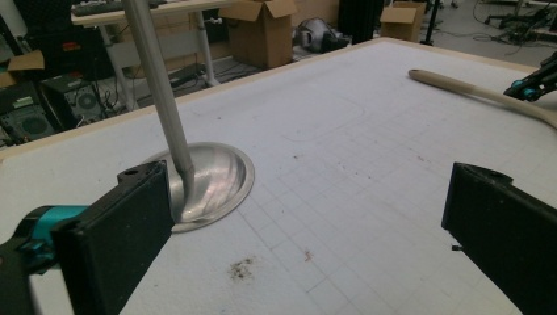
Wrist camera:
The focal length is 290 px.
**Question:** Say the depth of the surface at x=451, y=164. A rough figure will do. Tell me briefly.
**Answer:** The surface at x=451, y=164 lies at roughly 0.32 metres from the camera.

**Question:** Give an estimate of the distance between the surface at x=451, y=164 and the surface at x=79, y=66. A rough figure will do. Tell me briefly.
**Answer:** The distance separating the surface at x=451, y=164 and the surface at x=79, y=66 is roughly 2.74 metres.

**Question:** Measure the straight-line distance from the surface at x=390, y=78 to the surface at x=493, y=17. A rough figure will do. Tell me briefly.
**Answer:** The surface at x=390, y=78 and the surface at x=493, y=17 sit about 3.94 metres from each other.

